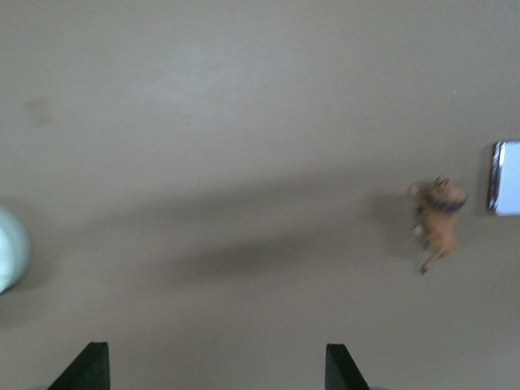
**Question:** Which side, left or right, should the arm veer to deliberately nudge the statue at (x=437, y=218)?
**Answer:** right

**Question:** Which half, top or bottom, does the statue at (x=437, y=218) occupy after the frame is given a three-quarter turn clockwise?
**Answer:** top

